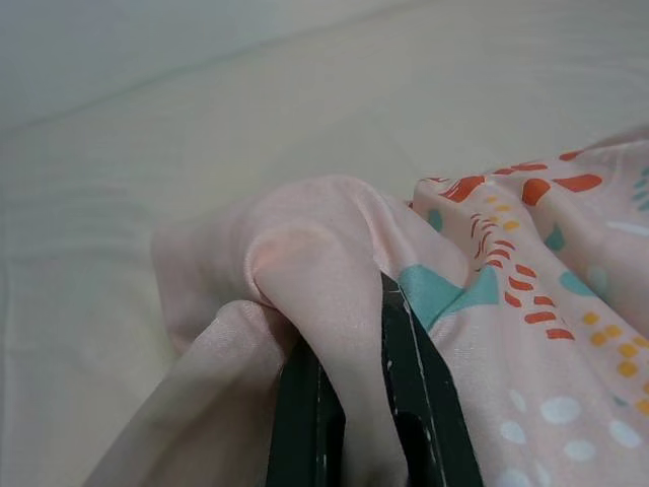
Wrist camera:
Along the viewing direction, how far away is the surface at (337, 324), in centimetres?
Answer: about 7.1 centimetres
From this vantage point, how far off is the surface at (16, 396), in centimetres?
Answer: about 33.5 centimetres
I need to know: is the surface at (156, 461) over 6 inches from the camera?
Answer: nope
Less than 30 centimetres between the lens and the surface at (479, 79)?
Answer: nope
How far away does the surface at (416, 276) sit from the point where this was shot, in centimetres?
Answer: about 11.1 centimetres
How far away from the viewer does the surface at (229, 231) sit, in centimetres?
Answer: about 10.8 centimetres
